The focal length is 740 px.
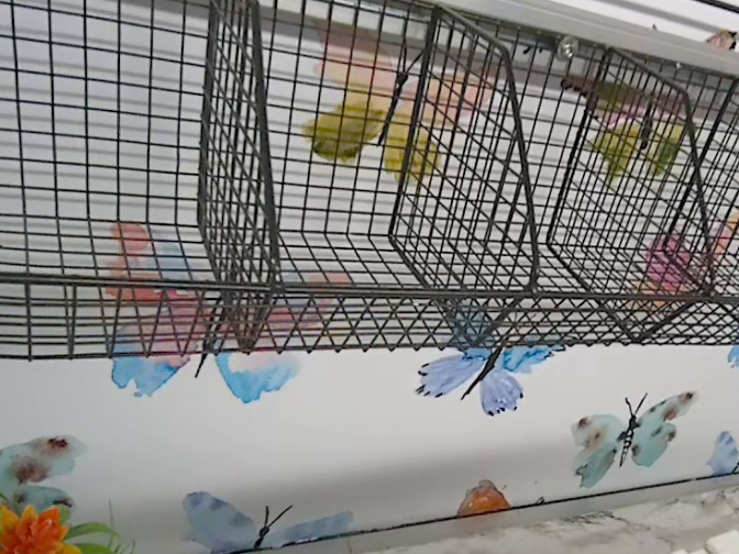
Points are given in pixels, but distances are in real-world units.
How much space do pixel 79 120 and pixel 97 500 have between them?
25.3 cm

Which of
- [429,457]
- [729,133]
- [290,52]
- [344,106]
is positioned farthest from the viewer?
[429,457]

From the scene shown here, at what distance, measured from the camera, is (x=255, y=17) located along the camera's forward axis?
305 mm

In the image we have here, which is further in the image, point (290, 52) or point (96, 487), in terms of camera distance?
point (96, 487)

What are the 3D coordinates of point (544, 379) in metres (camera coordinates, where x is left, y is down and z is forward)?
(-0.154, 0.084, 0.618)

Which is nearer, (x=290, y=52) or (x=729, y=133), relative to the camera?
(x=290, y=52)

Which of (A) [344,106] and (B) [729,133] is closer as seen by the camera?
(A) [344,106]

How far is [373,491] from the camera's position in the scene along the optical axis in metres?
0.615

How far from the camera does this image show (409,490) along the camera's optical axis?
627 millimetres

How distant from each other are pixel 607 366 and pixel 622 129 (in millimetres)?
224

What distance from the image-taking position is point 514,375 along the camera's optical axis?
603 millimetres

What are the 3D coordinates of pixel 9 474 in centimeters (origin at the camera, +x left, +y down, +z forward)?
(21.7, 11.7, 49.7)

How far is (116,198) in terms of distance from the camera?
0.410 meters

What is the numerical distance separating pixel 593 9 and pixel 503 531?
0.412 meters

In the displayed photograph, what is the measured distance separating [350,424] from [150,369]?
15.2 centimetres

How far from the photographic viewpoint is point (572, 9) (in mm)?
438

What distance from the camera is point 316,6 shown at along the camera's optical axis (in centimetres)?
39.2

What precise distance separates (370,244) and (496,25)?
0.144m

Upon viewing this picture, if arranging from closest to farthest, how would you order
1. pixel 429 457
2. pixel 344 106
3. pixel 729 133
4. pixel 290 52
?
pixel 290 52, pixel 344 106, pixel 729 133, pixel 429 457

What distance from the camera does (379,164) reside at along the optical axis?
0.460 m

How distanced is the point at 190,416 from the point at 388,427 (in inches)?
5.94

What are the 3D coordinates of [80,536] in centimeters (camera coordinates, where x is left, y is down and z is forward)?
(11.9, 10.5, 33.3)

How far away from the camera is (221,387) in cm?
51.6
